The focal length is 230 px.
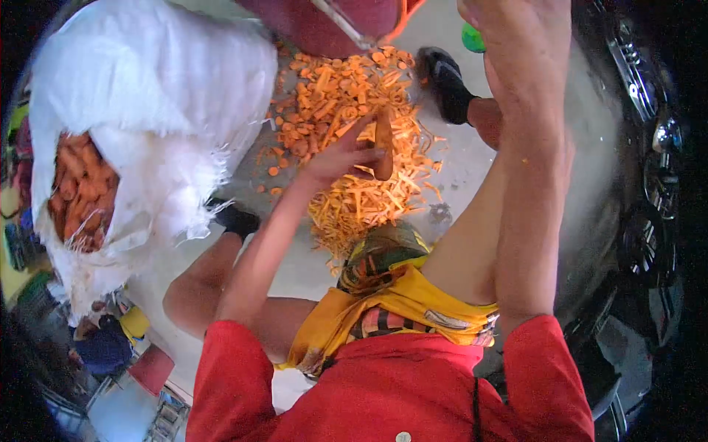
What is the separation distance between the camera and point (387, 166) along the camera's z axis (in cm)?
36.0

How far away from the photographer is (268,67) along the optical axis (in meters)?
0.455

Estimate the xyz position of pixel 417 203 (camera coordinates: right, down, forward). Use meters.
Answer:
(0.232, -0.058, 0.715)

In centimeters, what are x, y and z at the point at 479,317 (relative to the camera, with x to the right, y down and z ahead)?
(21.4, 15.3, 29.5)

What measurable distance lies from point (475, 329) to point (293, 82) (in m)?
0.774

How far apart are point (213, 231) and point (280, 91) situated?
1.948 feet

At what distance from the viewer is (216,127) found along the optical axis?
328 millimetres

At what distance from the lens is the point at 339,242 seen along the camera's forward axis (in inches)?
30.57

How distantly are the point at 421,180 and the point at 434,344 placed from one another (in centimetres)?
50.7

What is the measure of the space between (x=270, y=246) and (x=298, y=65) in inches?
22.88

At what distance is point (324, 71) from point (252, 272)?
0.602 m

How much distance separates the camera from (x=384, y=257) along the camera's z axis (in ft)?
1.583

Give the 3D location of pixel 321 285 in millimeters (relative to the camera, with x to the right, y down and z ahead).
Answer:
(-93, 247, 853)

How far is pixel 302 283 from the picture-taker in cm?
85.6

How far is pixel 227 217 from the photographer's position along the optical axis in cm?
78.1

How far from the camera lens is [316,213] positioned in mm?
748

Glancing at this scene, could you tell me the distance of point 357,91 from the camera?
22.85 inches
